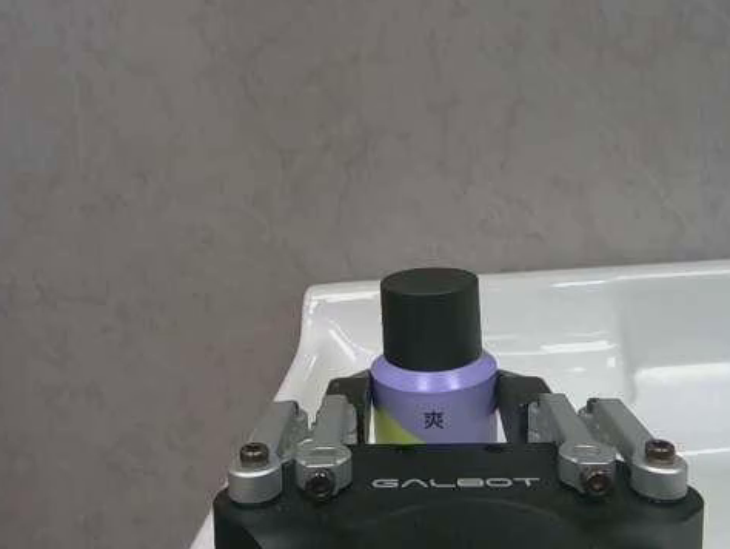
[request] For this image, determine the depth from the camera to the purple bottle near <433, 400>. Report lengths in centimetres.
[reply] 20.0 centimetres
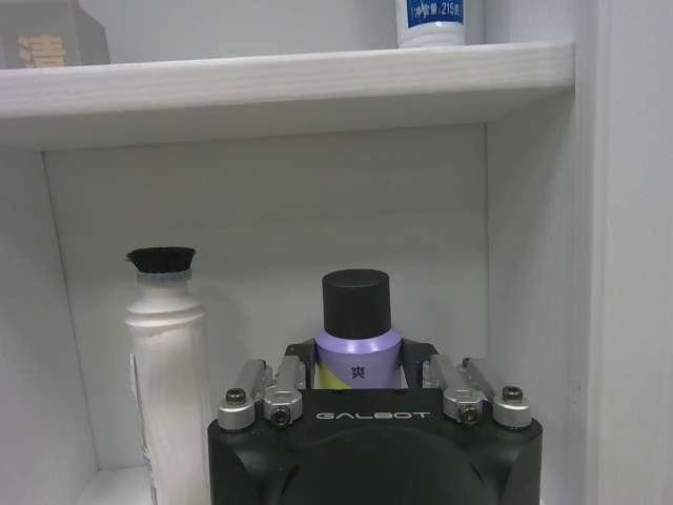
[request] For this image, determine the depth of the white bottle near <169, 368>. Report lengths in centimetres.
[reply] 20.3 centimetres
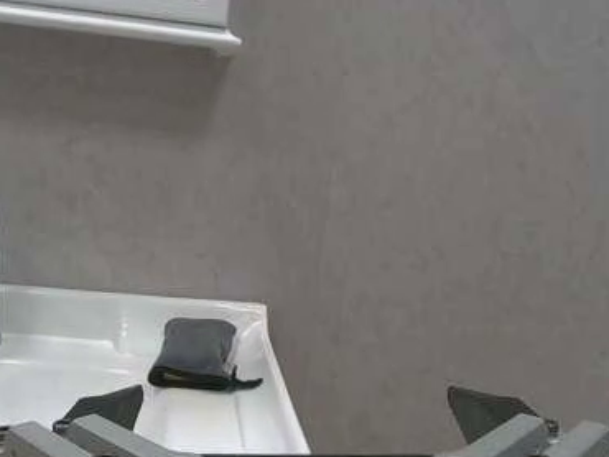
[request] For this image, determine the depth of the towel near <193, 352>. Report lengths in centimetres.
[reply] 85.1 centimetres
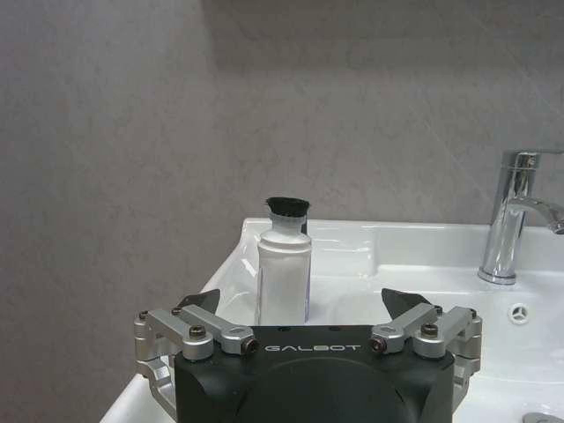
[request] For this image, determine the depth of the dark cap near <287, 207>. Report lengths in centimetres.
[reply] 26.7 centimetres
